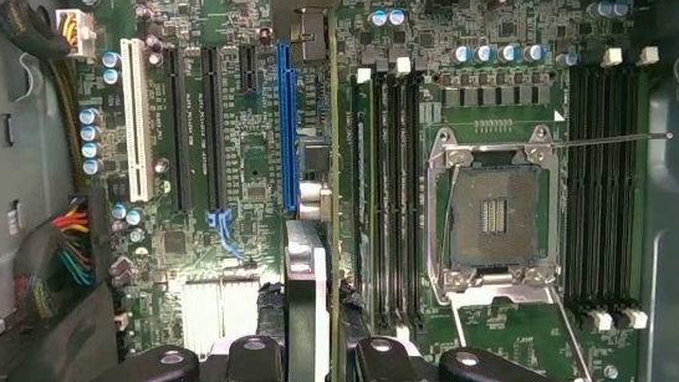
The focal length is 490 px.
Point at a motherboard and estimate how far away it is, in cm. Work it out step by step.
Location: (466, 56)
Edges: (85, 164), (641, 164)
Size in the image = 641 - 85 = 556 px
Physical size ≈ 31.3 cm
Distance from the camera = focal length × physical size / size in the image = 490 × 31.3 / 556 = 27.6 cm
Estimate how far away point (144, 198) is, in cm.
26.1
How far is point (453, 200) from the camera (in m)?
0.278
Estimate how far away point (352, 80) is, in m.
0.271
